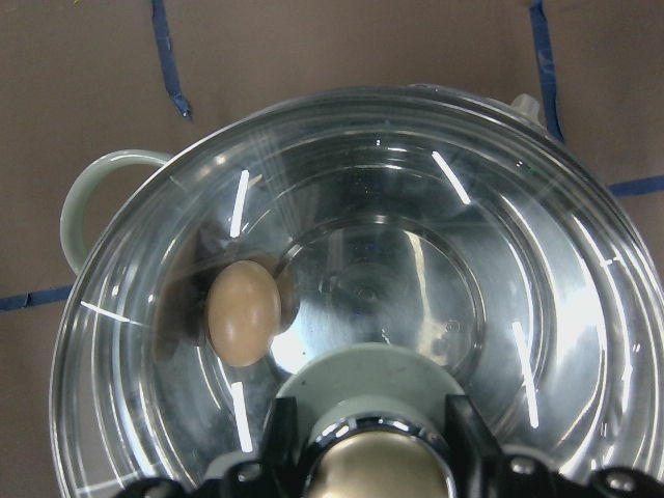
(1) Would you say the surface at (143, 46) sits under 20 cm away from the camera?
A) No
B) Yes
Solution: A
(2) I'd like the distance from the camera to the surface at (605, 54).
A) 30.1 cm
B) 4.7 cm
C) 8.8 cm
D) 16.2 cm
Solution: A
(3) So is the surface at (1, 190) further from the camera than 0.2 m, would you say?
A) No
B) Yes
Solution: B
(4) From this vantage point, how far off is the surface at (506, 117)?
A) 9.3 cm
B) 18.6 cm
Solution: B
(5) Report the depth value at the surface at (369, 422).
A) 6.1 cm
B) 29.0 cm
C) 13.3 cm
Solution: C
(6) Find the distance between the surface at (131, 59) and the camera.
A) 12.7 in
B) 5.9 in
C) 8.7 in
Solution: A
